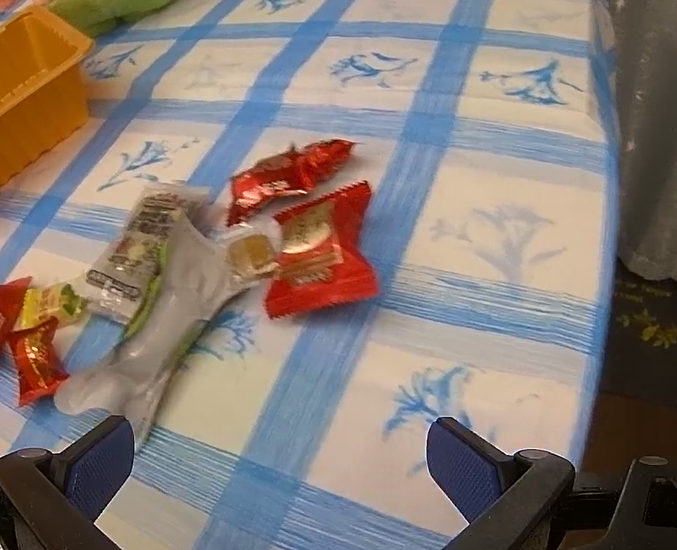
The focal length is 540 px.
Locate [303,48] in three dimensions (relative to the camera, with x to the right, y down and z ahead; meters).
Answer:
(-0.024, -0.173, 0.394)

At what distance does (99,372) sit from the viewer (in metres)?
0.219

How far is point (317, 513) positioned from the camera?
0.630ft

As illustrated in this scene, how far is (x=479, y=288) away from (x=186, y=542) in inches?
6.48

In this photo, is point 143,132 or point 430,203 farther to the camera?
point 143,132

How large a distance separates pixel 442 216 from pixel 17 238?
0.277 meters

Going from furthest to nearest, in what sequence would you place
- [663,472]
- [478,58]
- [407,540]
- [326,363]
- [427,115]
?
[478,58] > [427,115] > [326,363] > [407,540] > [663,472]

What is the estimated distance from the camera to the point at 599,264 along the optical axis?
0.236 metres

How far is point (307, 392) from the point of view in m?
0.225

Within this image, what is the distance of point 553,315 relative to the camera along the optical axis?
0.737 ft

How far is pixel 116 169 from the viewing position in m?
0.351

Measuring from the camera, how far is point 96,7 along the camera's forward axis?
17.98 inches

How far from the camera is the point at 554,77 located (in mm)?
320

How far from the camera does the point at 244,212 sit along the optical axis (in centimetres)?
29.1

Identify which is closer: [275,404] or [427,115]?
[275,404]

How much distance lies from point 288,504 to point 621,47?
0.787m

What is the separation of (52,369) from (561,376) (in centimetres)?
23.4

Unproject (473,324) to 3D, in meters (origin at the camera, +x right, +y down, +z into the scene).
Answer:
(0.058, 0.021, 0.230)

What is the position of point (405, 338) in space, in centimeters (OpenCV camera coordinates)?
(2.9, 2.7, 23.3)

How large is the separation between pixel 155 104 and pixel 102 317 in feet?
0.635

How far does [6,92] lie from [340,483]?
507 mm

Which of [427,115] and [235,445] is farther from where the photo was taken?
[427,115]

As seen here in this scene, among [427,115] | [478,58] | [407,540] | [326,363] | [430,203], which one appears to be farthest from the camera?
[478,58]
